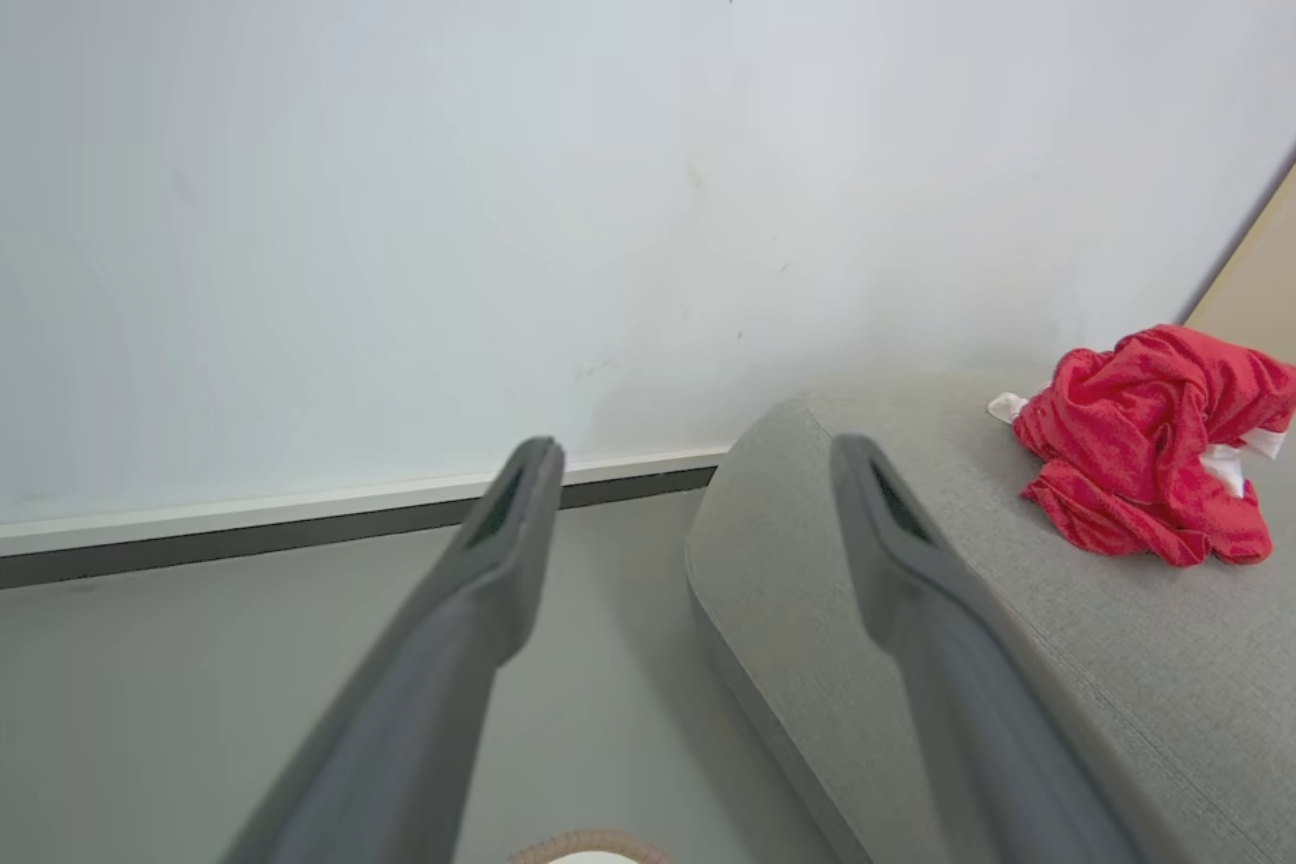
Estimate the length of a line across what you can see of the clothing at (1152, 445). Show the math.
Actual size ≈ 16.0 cm
Edges: (1123, 554), (1184, 328)
Apparent size = √((1184 - 1123)² + (554 - 328)²) = 234 px
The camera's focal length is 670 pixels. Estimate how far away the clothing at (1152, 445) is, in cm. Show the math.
Depth = focal length × actual size / apparent size = 670 × 16.0 / 234 = 45.8 cm
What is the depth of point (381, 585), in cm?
68.5
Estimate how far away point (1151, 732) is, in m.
0.366
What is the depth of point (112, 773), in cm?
47.0
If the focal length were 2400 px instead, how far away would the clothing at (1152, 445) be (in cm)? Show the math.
Depth = focal length × actual size / apparent size = 2400 × 16.0 / 234 = 164.1 cm
